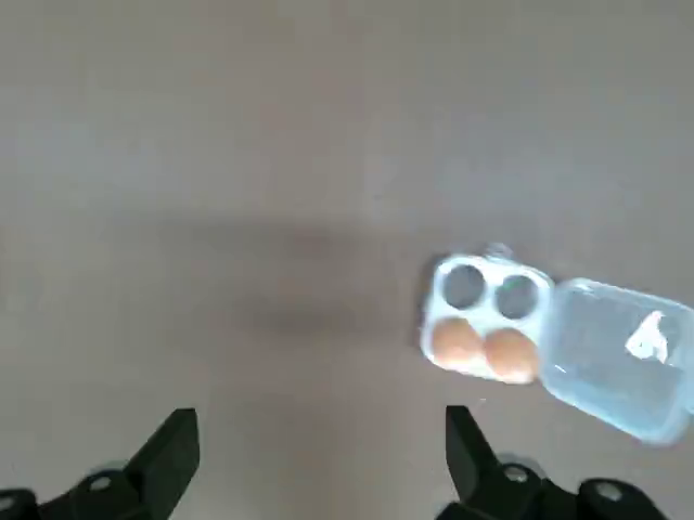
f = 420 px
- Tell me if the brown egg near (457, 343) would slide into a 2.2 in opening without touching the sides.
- yes
